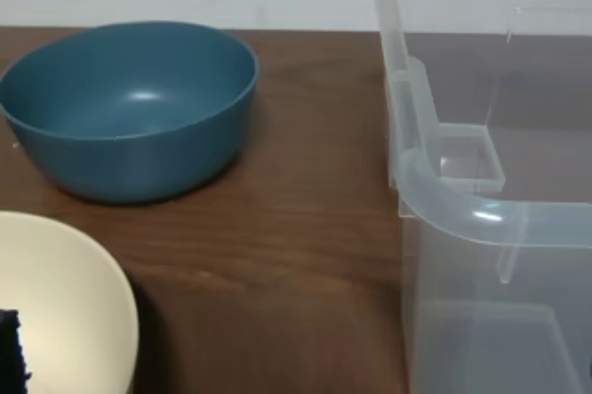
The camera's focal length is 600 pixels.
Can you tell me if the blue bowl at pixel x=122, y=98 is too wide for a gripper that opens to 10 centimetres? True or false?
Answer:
True
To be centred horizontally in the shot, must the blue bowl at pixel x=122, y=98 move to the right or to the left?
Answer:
right
